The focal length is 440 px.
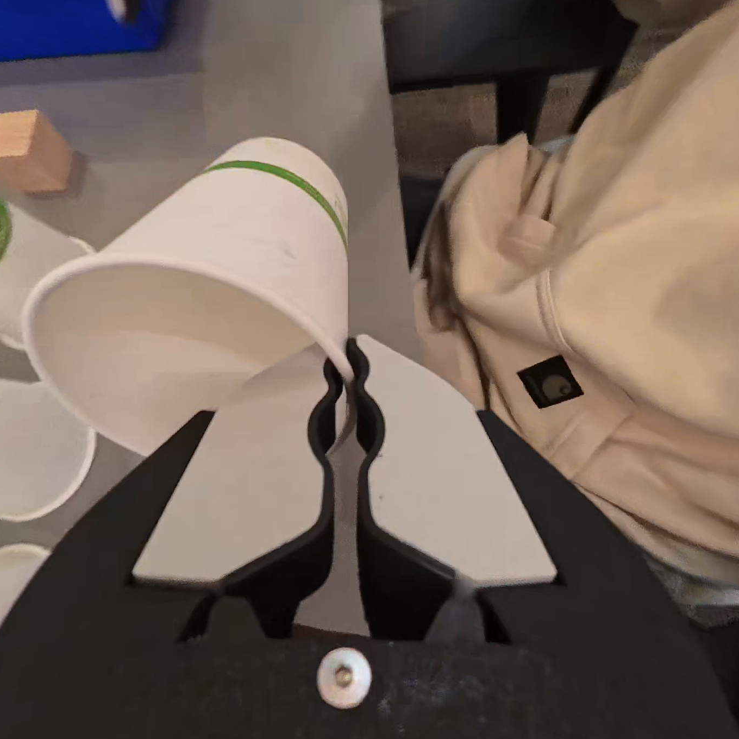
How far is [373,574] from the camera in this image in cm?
7.4

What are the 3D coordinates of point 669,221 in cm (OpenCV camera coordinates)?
(18.1, -9.0, 27.5)

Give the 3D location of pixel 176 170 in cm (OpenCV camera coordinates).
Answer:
(-14.9, -15.3, 33.1)

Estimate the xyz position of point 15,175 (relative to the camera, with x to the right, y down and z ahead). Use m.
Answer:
(-0.266, -0.145, 0.317)

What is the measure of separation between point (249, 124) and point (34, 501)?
302mm

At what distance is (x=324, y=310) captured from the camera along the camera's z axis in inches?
4.36

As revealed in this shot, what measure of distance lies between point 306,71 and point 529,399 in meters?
0.310

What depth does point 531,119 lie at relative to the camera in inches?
19.38

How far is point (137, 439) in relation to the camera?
139 mm

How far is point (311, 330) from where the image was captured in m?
0.103

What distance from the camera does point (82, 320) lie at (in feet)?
0.391

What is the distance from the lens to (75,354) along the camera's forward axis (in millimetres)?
122

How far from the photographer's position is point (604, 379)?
0.306 meters

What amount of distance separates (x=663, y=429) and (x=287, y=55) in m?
0.394

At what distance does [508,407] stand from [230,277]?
0.300 metres

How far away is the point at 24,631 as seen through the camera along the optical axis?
5.5cm

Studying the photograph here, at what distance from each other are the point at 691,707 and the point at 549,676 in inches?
0.67

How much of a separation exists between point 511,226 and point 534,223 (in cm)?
2.4
